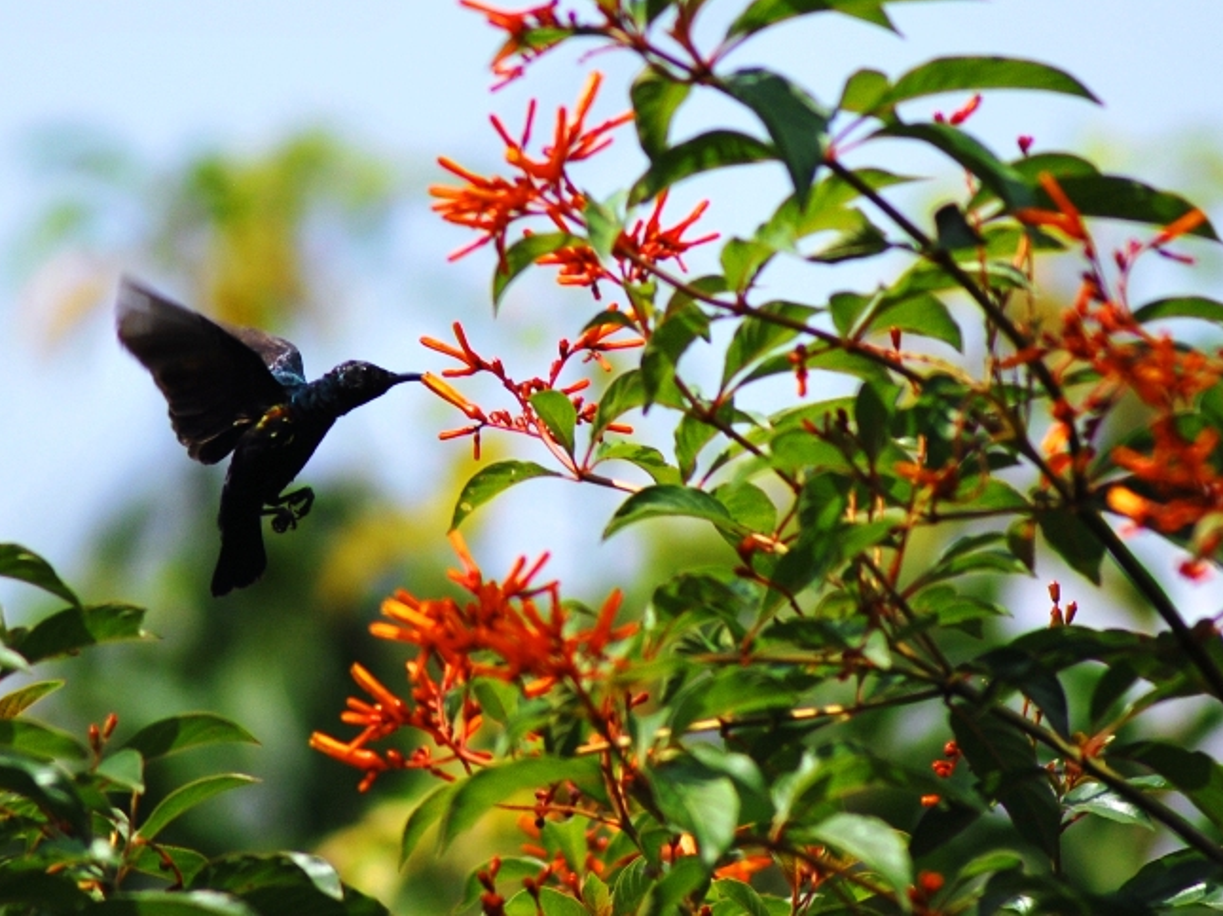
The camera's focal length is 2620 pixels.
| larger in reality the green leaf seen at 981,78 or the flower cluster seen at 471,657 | The flower cluster. |
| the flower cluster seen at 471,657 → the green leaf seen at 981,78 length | 10.9 inches. |
